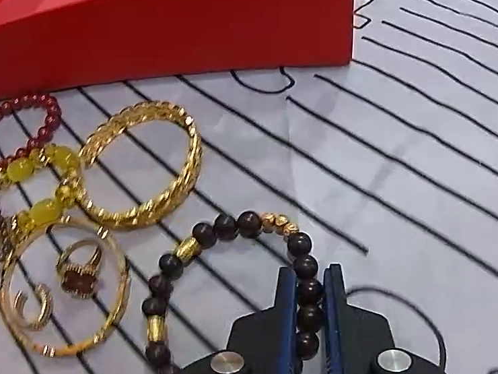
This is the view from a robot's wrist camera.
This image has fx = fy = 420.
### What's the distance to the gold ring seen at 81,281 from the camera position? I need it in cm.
12.5 cm.

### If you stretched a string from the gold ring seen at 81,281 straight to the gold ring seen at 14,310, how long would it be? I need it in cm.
3.7 cm.

